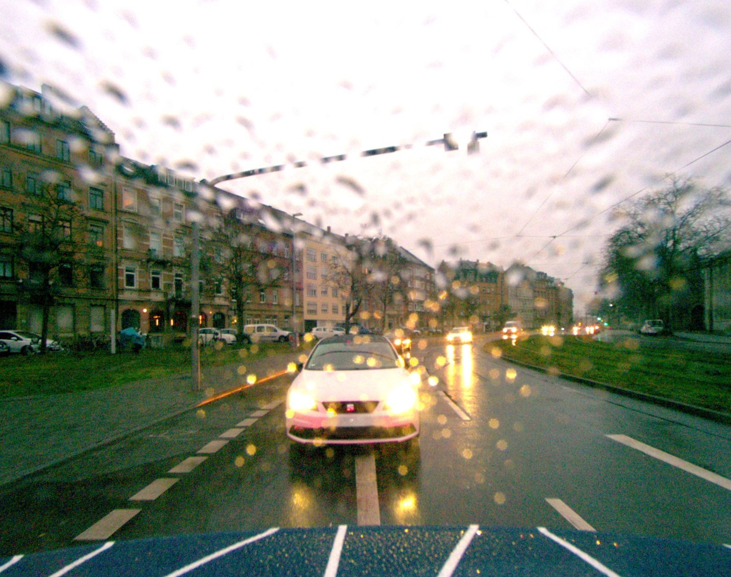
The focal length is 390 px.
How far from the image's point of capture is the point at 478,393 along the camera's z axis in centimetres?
944

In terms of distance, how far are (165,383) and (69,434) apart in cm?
539

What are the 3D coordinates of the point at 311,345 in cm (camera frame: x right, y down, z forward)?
(-449, 469, 3086)

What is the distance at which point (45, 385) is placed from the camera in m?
10.4

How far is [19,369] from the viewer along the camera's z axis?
1386cm

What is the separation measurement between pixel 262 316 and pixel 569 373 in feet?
142

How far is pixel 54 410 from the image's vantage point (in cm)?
731

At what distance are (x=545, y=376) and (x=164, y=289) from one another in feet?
123

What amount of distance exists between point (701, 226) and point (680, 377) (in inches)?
1808

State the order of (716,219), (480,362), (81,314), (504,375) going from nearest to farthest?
1. (504,375)
2. (480,362)
3. (81,314)
4. (716,219)

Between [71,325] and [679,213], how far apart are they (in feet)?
194

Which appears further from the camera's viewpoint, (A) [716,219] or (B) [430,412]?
(A) [716,219]

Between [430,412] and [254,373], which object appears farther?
[254,373]

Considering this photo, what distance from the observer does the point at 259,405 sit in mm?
8586

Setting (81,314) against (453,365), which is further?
(81,314)

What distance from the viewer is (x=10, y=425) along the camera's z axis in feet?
20.0

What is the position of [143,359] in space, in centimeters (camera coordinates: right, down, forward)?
(-1104, 352, 1826)

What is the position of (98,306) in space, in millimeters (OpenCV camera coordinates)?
(-23912, 1638, 33331)

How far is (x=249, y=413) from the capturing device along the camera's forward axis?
302 inches

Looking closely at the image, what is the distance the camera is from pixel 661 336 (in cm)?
4129

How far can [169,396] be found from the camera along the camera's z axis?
9.05 m

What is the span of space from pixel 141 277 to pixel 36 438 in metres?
35.6

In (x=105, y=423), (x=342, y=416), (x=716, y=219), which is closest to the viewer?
(x=342, y=416)
